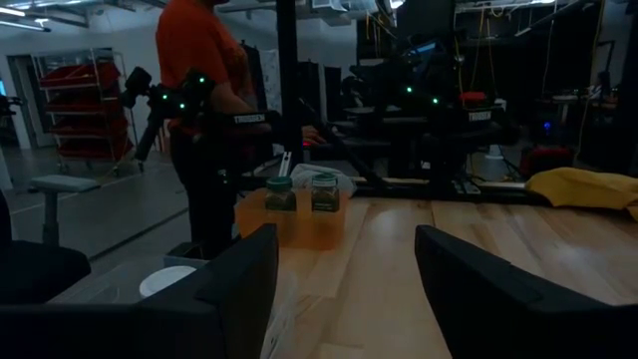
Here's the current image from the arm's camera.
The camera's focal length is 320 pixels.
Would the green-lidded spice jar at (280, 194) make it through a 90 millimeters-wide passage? Yep
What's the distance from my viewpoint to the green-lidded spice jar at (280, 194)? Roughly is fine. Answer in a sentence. Measured from the camera, the green-lidded spice jar at (280, 194) is 22 inches away.
